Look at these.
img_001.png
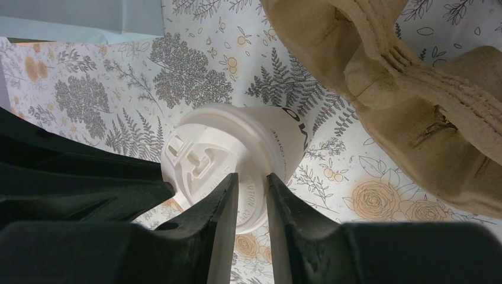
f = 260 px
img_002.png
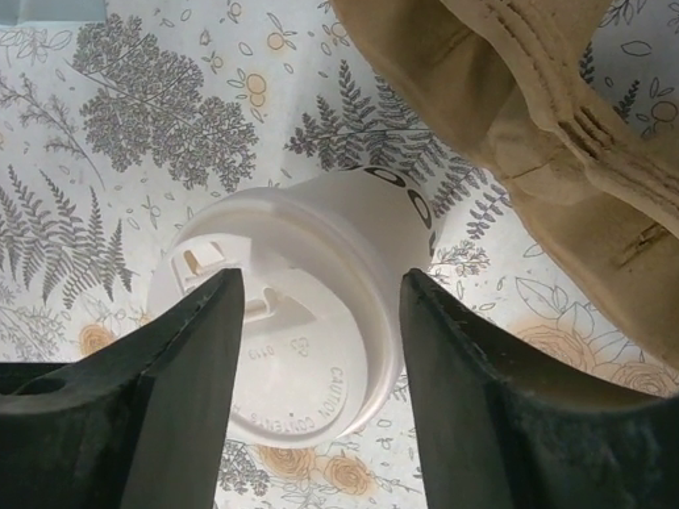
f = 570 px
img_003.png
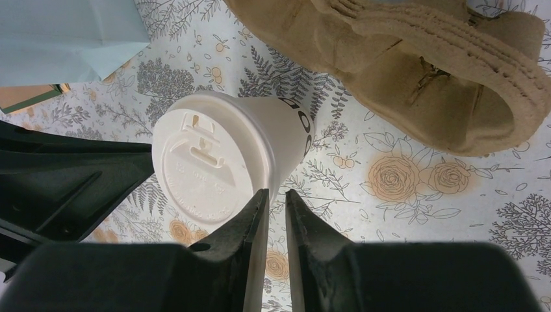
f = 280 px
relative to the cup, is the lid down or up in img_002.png Down.
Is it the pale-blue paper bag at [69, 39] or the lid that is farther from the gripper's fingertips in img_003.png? The pale-blue paper bag.
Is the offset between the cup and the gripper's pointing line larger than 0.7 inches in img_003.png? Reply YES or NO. YES.
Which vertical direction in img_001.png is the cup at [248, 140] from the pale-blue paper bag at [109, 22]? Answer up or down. Down.
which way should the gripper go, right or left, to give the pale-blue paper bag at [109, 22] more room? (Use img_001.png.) Right.
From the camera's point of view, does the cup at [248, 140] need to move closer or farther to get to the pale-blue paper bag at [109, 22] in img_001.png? Farther.
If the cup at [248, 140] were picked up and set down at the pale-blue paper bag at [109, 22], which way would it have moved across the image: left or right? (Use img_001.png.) Left.
